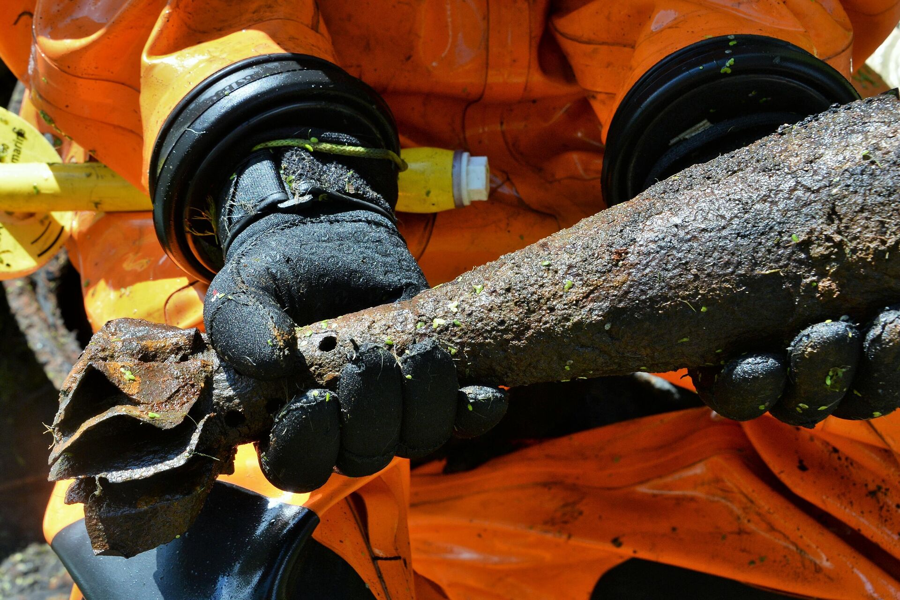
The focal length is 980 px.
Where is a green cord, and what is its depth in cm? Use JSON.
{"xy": [336, 150], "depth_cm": 51.3}
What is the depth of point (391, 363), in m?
0.432
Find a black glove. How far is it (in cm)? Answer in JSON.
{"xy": [319, 277], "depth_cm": 47.2}
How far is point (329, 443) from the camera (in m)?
0.432
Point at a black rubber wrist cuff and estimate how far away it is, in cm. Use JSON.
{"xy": [243, 128], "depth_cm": 50.7}
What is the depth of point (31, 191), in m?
0.659
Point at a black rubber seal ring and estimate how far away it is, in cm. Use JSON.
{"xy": [714, 103], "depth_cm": 50.1}
